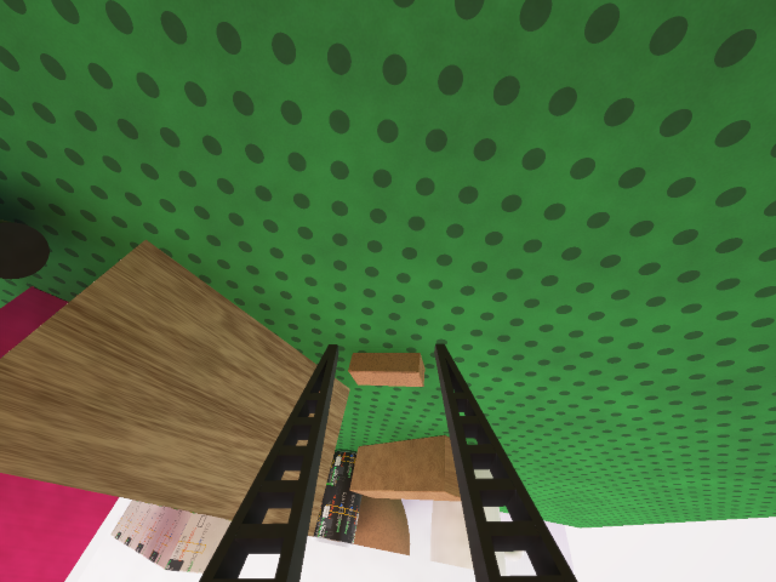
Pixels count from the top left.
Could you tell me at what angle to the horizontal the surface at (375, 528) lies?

79°

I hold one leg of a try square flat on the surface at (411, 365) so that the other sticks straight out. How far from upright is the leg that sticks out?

89°

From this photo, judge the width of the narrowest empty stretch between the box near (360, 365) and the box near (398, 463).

169 mm

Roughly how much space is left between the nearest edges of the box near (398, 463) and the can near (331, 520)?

25 mm

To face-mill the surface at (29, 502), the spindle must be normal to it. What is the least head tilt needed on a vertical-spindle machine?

90°

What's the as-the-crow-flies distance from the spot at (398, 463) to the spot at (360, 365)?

236 mm

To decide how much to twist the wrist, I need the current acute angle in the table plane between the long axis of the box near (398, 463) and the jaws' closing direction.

46°

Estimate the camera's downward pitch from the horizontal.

42°

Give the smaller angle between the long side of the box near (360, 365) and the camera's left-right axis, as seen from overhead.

14°

